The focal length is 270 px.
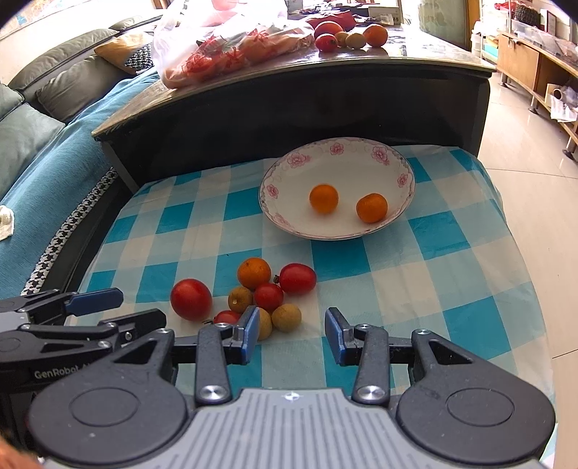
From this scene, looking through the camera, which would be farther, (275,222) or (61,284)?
(61,284)

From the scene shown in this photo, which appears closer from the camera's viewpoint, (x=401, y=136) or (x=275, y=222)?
(x=275, y=222)

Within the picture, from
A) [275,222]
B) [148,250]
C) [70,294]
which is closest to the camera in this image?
[70,294]

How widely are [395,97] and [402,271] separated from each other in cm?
23.2

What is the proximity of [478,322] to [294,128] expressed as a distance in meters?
0.334

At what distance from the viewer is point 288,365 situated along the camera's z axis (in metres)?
0.220

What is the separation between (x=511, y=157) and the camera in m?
0.675

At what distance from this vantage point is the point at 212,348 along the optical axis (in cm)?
7.8

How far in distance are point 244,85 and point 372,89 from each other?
16.5 centimetres

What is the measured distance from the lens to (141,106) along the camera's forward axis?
13.54 inches

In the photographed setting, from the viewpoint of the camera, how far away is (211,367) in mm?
68

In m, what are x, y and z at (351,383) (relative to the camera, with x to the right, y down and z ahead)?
(0.050, 0.109, 0.198)

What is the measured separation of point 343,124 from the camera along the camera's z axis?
344 millimetres

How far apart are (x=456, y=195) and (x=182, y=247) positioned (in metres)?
0.353

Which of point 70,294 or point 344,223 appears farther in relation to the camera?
point 344,223

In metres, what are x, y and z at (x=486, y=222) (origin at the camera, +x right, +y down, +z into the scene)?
(0.218, -0.032, 0.242)

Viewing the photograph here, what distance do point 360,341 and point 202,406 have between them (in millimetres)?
64

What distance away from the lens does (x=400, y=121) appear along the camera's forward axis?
1.066 ft

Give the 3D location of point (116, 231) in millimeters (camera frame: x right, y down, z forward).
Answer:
(-296, -33, 387)

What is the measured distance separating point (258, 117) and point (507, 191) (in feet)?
2.408

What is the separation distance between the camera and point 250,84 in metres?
0.295

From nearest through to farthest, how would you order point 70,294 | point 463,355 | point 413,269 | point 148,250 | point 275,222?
point 463,355 < point 70,294 < point 413,269 < point 275,222 < point 148,250

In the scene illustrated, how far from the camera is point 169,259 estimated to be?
32.5 cm
